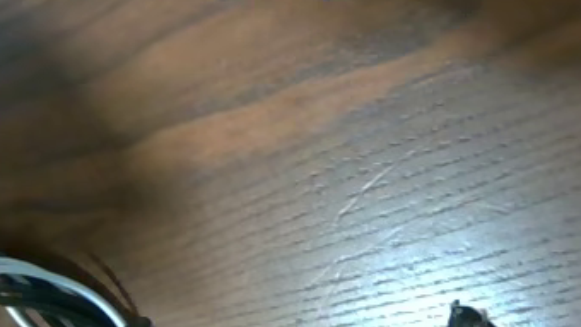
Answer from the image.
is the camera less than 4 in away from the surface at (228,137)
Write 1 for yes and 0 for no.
0
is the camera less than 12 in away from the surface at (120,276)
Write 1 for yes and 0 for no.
1
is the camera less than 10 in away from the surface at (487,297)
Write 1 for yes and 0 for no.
1
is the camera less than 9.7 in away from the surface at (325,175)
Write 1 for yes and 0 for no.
1
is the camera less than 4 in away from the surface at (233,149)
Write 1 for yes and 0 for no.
0
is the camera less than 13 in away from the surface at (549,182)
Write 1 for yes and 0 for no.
1
